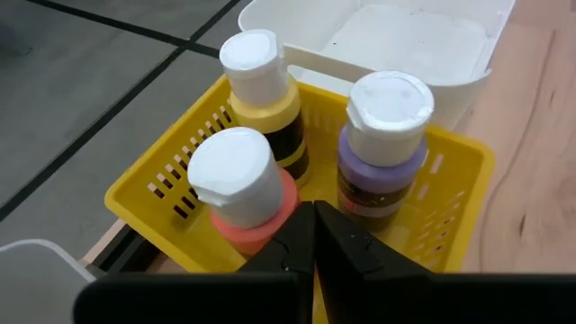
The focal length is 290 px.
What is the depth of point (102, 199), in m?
1.292
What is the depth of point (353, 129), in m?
0.096
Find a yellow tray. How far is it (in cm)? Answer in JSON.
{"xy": [150, 197], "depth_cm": 16.1}
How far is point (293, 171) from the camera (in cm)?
17.1
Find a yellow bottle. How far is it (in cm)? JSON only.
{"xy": [265, 97], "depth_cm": 12.6}
